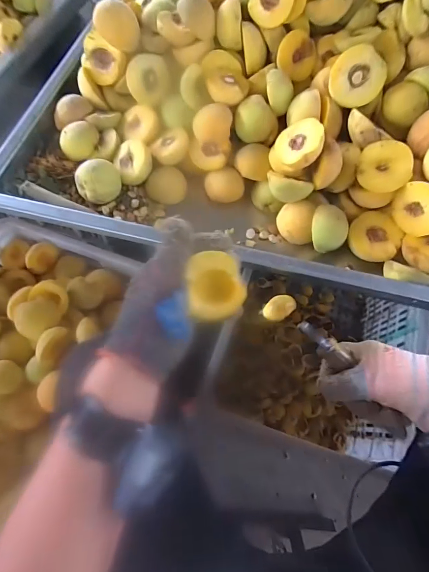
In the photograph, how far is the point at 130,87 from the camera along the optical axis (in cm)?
50.6

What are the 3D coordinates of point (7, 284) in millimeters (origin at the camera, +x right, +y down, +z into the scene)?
(-414, -2, 644)

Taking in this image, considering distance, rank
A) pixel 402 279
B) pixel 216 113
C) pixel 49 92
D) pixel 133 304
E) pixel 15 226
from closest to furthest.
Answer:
pixel 133 304 → pixel 402 279 → pixel 216 113 → pixel 49 92 → pixel 15 226

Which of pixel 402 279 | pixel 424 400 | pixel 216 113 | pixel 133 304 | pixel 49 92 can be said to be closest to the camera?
pixel 133 304

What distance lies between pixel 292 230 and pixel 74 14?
2.103ft

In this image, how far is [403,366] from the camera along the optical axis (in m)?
0.310

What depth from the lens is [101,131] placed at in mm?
532

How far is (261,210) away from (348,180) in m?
0.133

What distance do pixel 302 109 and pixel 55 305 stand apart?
515 mm

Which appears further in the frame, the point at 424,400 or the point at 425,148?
the point at 425,148

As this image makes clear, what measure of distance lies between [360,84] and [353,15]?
0.499 ft

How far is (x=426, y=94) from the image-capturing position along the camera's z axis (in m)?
0.451

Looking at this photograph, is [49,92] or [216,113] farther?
[49,92]

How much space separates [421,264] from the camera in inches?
16.90

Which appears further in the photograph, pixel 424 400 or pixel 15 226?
pixel 15 226

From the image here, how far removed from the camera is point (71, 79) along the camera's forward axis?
1.806ft

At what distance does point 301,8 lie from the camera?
0.482 metres

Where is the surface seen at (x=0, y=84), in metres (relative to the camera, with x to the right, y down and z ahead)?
(-0.389, -0.365, 0.585)

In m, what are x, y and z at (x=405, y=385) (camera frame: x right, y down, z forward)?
(0.182, 0.095, 0.306)

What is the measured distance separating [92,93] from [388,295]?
0.562 metres

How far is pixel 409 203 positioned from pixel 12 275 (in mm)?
711

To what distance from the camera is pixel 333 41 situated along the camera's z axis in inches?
19.57

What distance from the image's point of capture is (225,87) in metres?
0.476
